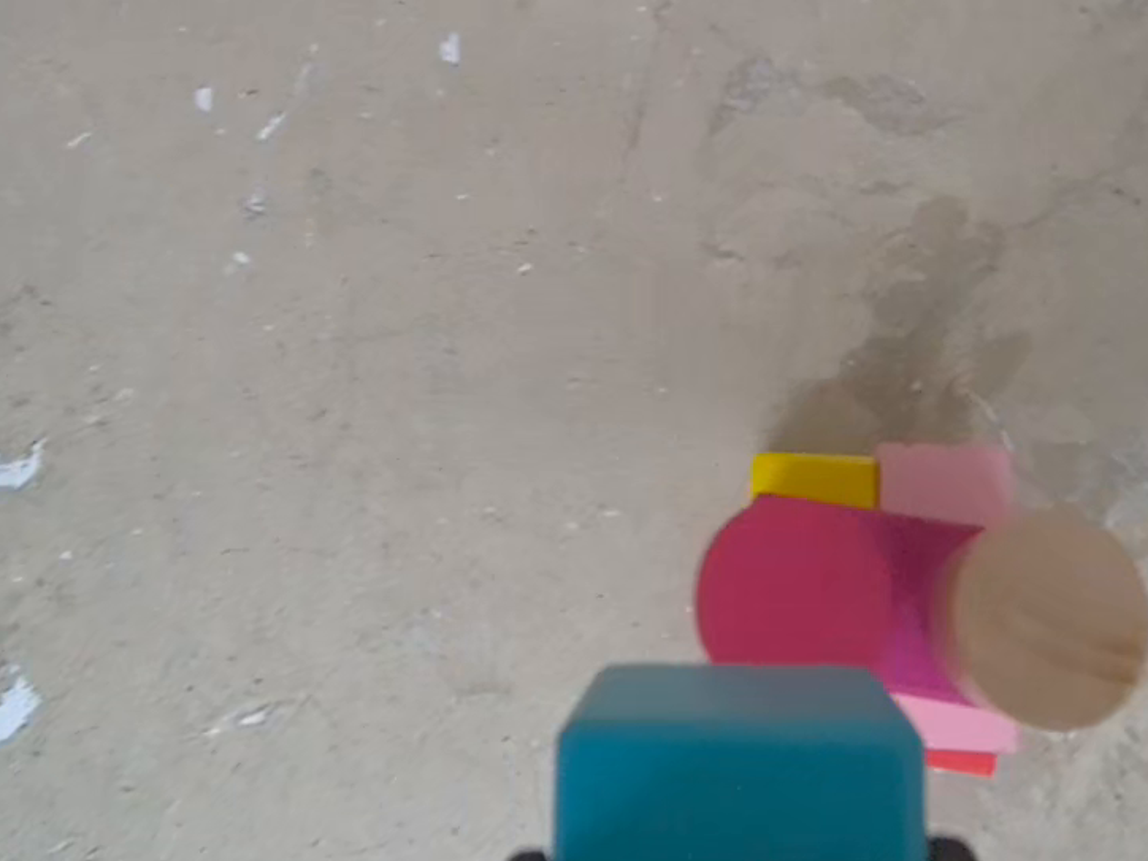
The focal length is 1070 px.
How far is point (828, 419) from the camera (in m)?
0.273
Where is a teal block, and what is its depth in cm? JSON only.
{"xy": [744, 825], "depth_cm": 8.2}
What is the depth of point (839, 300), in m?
0.281
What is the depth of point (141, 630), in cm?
26.8
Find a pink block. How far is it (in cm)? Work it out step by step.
Location: (934, 482)
Edges: (878, 485), (1013, 487)
Size in pixels = √((1013 - 878)² + (487 - 485)²) = 135 px
True size ≈ 3.0 cm
Distance = focal length · true size / size in pixels = 1070 · 3.0 / 135 = 23.8 cm
